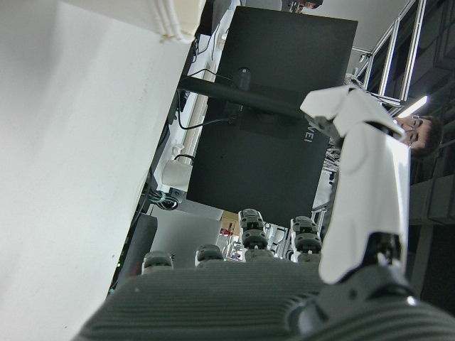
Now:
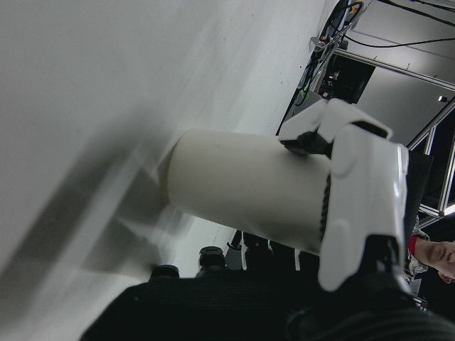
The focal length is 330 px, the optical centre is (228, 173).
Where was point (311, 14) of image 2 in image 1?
out of view
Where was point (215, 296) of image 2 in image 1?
on the gripper
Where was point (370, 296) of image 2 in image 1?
on the gripper
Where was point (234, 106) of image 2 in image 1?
out of view
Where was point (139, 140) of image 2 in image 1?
out of view
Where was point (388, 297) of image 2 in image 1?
on the gripper
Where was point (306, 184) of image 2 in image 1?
out of view
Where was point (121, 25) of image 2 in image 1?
out of view
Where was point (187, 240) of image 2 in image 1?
[103, 69]
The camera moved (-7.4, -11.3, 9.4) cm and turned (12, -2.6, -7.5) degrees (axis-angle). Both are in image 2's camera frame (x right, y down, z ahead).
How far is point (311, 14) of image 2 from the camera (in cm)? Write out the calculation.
Match in image 1: out of view, so can't triangulate
Depth ≈ 49.2 cm
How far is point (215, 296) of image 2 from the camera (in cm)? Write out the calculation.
Match in image 1: it moves with the camera, so can't triangulate
Depth ≈ 8.8 cm
